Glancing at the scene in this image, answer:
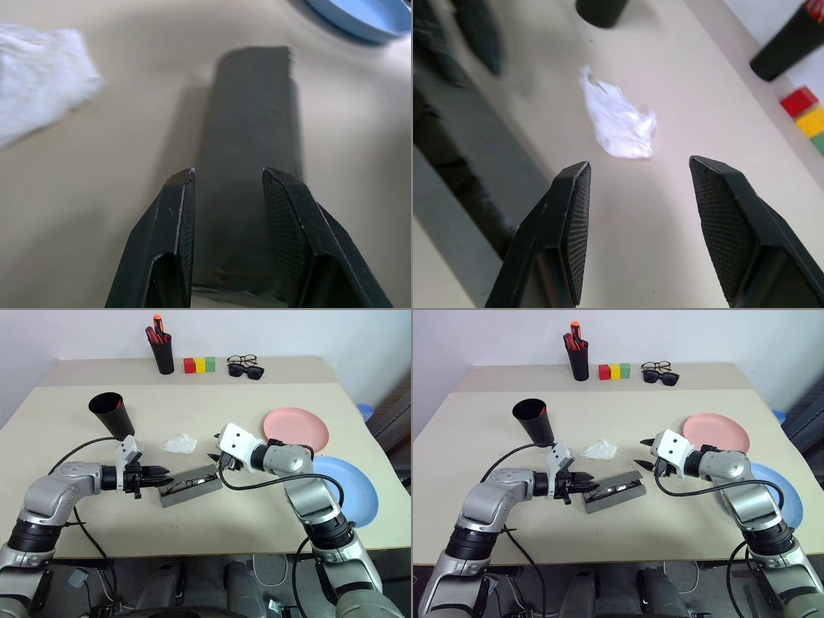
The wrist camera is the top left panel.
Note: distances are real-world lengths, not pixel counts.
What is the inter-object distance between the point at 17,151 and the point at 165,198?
4.27 inches

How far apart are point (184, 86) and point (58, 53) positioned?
8.3 centimetres

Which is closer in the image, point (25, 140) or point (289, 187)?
point (289, 187)

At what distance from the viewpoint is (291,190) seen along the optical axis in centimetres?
6.9

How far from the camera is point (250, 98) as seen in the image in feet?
0.451

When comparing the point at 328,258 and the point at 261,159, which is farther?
the point at 261,159

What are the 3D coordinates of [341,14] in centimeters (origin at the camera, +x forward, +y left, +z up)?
(31.0, -16.6, 17.4)

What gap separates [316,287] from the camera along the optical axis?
0.056 meters

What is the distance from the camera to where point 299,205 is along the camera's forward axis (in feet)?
0.208

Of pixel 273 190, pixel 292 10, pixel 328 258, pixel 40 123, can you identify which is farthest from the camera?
pixel 292 10

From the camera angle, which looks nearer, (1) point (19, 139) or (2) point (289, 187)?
(2) point (289, 187)

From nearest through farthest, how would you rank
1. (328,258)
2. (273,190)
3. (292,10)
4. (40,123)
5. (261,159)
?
1. (328,258)
2. (273,190)
3. (261,159)
4. (40,123)
5. (292,10)

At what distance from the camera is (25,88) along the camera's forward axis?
141 mm

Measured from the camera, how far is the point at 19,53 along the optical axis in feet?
0.491

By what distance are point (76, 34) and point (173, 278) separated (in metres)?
0.174

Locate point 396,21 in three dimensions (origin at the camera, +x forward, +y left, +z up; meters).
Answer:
(0.364, -0.274, 0.193)

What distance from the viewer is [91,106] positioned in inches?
6.18

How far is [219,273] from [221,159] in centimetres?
5.1

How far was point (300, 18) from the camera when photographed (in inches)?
12.13

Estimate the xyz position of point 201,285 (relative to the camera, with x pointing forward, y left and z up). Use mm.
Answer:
(69, 1, -35)

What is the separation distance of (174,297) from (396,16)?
19.06 inches

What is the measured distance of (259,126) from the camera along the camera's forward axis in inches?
4.95

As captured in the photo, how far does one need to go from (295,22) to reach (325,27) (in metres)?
0.044
